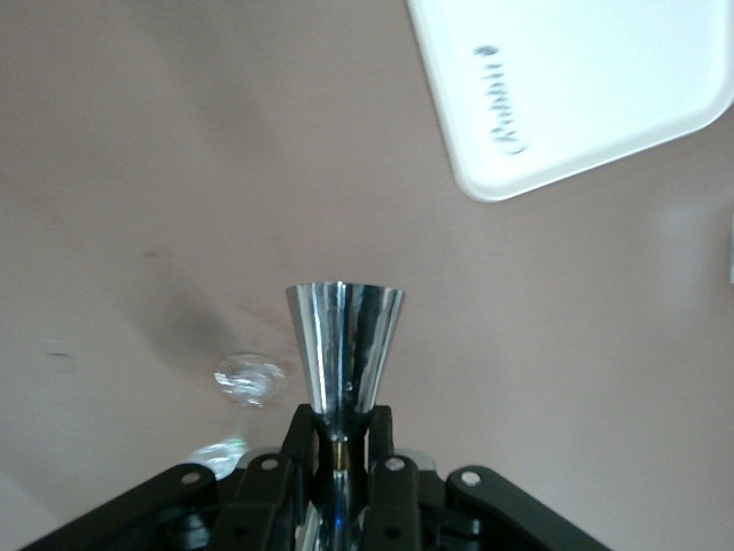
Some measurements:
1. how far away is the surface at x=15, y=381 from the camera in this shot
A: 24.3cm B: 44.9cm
B
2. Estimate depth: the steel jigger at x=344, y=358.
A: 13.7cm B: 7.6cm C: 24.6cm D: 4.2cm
A
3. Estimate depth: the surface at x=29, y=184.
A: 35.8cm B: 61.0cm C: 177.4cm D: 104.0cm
A
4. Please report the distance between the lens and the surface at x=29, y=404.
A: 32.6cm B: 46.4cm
B
